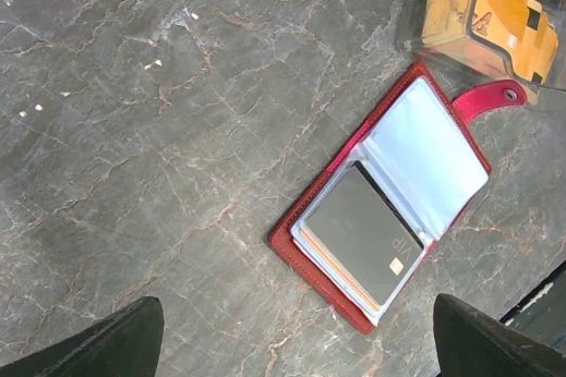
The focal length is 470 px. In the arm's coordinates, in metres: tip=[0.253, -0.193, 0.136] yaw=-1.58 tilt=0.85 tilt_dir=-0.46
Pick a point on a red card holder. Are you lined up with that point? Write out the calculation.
Red card holder: pixel (497, 94)
Where the gripper would land if lowered vertically: (194, 250)
Gap right in the picture: about 0.204 m
Gap up in the picture: about 0.096 m
Picture right, in the arm's axes = (cos(yaw), sin(yaw)) = (cos(-1.58), sin(-1.58)) = (-0.009, -1.000)
Picture up, in the arm's axes = (-sin(yaw), cos(yaw)) = (1.000, -0.009)
Move = gap right * picture right + gap up * picture up = 0.204 * (-0.009, -1.000) + 0.096 * (1.000, -0.009) = (0.094, -0.205) m
New position = tip + move = (0.253, -0.193) + (0.094, -0.205) = (0.347, -0.398) m
Distance to move = sqrt(0.094^2 + (-0.205)^2) = 0.226 m
Lined up (within 0.02 m)? 0.226 >= 0.02, so no
